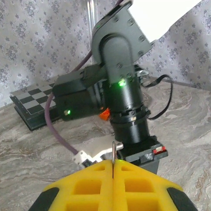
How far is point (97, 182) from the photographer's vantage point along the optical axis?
71 millimetres

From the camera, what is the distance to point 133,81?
0.763 feet

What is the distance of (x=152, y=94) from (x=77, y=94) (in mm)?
439

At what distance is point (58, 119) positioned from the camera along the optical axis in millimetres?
528

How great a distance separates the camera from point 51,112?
0.51m

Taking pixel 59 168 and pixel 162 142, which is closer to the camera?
pixel 59 168

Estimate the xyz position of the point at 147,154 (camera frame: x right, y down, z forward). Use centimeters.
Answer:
(5.8, 6.9, 24.0)

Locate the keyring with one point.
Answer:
(113, 150)

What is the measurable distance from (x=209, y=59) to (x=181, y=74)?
12.1cm

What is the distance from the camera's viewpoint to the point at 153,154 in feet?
0.80

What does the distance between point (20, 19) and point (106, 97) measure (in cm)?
55.5

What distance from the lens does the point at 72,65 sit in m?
0.87

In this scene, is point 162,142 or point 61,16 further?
point 61,16

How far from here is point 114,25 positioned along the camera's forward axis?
19.0cm

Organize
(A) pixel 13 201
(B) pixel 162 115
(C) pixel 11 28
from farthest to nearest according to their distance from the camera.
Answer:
(C) pixel 11 28 → (B) pixel 162 115 → (A) pixel 13 201

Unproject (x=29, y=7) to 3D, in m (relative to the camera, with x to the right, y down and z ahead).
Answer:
(-0.274, -0.356, 0.629)

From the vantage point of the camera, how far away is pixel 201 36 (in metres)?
0.63

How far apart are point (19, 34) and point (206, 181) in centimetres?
71.1
